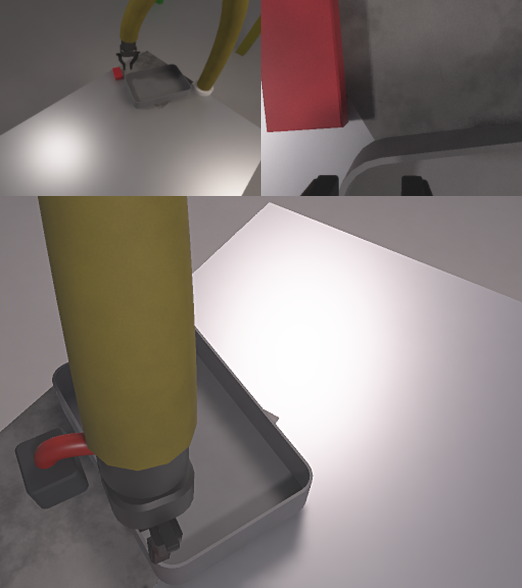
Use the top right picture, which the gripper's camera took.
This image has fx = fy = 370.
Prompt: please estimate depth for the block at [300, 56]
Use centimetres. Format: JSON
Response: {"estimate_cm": 18.6}

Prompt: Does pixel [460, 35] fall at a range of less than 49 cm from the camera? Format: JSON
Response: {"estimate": true}

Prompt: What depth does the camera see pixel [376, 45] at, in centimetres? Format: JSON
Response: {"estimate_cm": 20.4}

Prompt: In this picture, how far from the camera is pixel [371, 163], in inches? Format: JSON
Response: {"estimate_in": 6.4}

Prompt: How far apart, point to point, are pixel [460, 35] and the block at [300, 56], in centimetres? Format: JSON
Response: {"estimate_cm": 8.6}

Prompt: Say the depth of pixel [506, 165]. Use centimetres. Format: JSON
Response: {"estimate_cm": 20.5}

